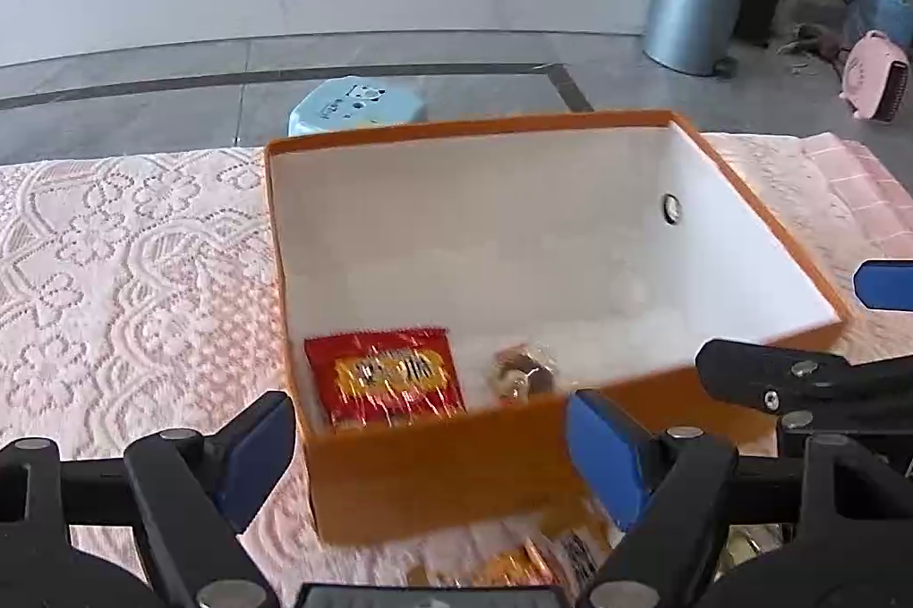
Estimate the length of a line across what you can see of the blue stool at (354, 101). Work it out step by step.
Real size: about 23.3 cm
Edges: (290, 109), (422, 94)
Size in pixels = sqrt((422 - 290)^2 + (109 - 94)^2) = 133 px
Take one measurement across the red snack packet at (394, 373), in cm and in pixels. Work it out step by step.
Real size: about 8.1 cm
Edges: (315, 385), (454, 365)
Size in pixels = sqrt((454 - 315)^2 + (385 - 365)^2) = 140 px
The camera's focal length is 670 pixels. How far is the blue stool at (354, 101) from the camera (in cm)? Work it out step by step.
Depth = focal length * real size / size in pixels = 670 * 23.3 / 133 = 117.4 cm
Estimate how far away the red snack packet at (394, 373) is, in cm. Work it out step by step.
Depth = focal length * real size / size in pixels = 670 * 8.1 / 140 = 38.8 cm
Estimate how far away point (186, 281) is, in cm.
44.8
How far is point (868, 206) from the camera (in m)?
0.581
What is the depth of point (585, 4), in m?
1.707
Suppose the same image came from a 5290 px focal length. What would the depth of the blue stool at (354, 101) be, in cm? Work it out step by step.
Depth = focal length * real size / size in pixels = 5290 * 23.3 / 133 = 926.7 cm
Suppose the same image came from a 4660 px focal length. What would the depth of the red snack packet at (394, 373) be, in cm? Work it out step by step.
Depth = focal length * real size / size in pixels = 4660 * 8.1 / 140 = 269.6 cm
